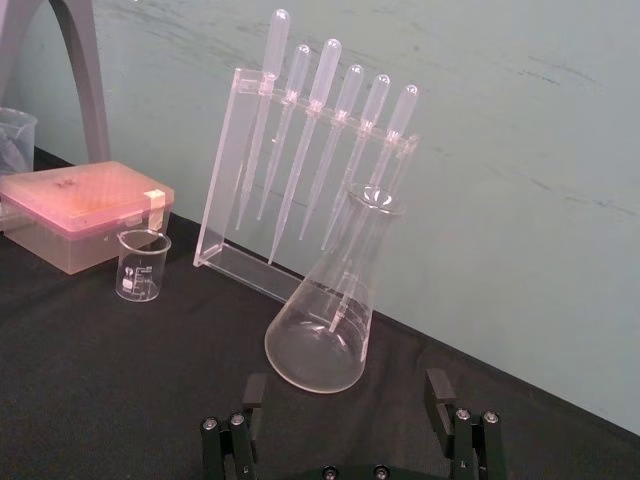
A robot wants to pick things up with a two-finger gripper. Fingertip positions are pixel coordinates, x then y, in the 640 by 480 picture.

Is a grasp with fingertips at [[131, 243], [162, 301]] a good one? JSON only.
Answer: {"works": true}

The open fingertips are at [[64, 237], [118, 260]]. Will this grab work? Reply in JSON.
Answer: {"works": false, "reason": "finger_hits_object"}

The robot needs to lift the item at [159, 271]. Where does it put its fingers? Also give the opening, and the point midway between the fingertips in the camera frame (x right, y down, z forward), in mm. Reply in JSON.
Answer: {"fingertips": [[100, 267], [179, 274]], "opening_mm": 61, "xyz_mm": [-152, 20, 327]}

